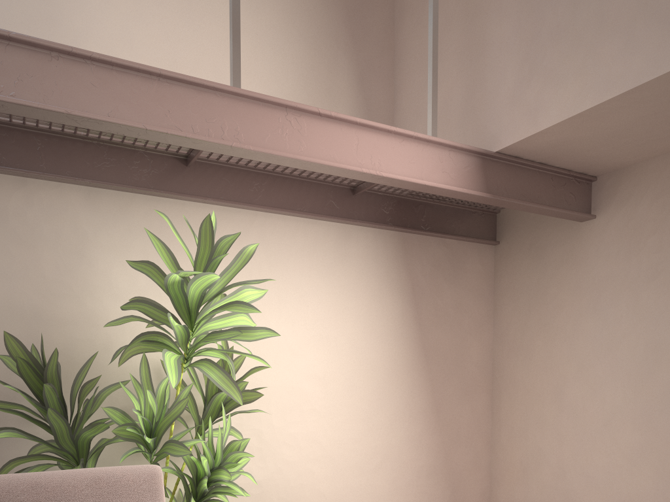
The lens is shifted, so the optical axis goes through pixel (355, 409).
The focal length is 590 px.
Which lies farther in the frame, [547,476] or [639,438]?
[547,476]

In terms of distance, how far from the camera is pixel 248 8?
2.91 metres

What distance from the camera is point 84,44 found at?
257 cm

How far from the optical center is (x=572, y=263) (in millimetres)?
3145

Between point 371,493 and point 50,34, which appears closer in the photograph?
point 50,34

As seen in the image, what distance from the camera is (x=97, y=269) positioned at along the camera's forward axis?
2553 millimetres

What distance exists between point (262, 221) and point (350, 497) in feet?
4.92

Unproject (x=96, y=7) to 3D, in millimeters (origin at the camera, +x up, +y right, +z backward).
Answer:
(1753, -1127, -2585)

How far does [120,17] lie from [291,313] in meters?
1.49

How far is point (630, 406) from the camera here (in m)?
2.87

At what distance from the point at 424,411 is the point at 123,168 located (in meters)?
1.97

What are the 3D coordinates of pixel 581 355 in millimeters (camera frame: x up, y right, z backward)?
(281, 1188, -3113)

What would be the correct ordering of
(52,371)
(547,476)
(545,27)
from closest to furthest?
(52,371) < (545,27) < (547,476)

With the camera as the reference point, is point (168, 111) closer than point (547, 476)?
Yes

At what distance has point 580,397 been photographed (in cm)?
313

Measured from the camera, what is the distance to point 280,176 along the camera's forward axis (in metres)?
2.92

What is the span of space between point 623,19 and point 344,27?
1.62 metres

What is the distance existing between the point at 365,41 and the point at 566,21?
1309mm

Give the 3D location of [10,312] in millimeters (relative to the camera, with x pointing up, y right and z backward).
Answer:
(394, -1396, -2401)

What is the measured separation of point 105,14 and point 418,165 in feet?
5.04

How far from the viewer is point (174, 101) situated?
2.00m

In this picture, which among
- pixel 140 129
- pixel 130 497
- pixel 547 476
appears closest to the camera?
pixel 130 497

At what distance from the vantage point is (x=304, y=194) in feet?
9.82
